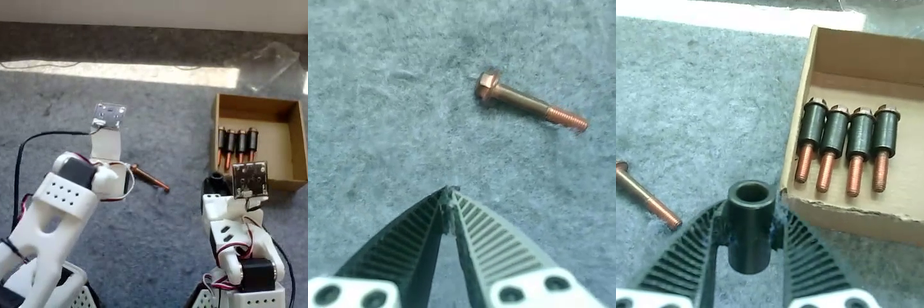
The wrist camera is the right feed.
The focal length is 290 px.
Query: Which of the spot at column 836, row 94 and the black sleeve at column 750, row 225 is at the front, depth-wise?
Result: Going with the black sleeve at column 750, row 225.
Query: How far is the spot at column 842, row 248 from me, looking through this camera? Measure in inches.
Result: Roughly 7.9 inches.
Query: So how far away from us is the spot at column 822, row 28 in this picture? Measure in inches.
Result: The depth is 9.5 inches.
Query: Determine whether the spot at column 821, row 111 is located at a distance greater than 6 inches from the camera. (yes/no)
Result: yes
Query: Checking: how far is the spot at column 780, row 19 from my camera right now? Measure in inches.
Result: Roughly 12.8 inches from the viewpoint.
Query: Quick one: depth of the spot at column 616, row 17? Measure in inches.
Result: That's 12.9 inches.
